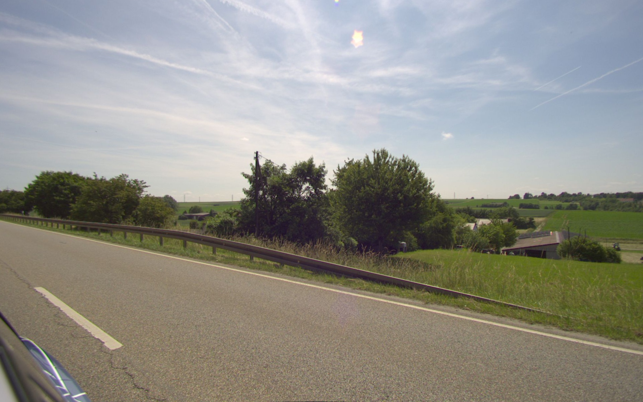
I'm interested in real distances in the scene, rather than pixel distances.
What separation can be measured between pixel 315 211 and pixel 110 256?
2416 centimetres

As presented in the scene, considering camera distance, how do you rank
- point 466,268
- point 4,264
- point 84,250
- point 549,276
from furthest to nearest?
1. point 466,268
2. point 549,276
3. point 84,250
4. point 4,264

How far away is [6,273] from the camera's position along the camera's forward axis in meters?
7.48

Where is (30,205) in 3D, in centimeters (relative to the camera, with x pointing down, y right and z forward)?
(126, -6695, 7831)

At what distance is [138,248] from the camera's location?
13.4 meters

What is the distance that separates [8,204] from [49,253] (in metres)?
83.5

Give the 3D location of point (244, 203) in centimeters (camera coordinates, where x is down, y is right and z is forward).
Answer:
(33, -778, 3592)

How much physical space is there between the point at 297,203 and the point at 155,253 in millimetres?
21881

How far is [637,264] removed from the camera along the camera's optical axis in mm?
25355

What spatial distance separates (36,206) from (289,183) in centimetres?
7072

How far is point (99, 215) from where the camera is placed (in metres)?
23.8

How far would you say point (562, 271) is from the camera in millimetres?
20459

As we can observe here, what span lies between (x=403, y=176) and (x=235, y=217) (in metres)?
18.4

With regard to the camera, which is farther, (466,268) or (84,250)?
(466,268)

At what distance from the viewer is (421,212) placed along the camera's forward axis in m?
23.4

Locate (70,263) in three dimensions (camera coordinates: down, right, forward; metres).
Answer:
(1.69, -6.67, 9.07)

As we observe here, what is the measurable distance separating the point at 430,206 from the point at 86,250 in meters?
19.5

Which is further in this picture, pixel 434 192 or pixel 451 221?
pixel 451 221

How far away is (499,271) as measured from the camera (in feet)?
69.1

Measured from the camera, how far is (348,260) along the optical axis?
3834 cm

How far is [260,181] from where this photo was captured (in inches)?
1411

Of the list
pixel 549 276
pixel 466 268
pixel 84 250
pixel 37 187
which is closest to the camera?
pixel 84 250

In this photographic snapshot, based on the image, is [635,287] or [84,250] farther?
[635,287]
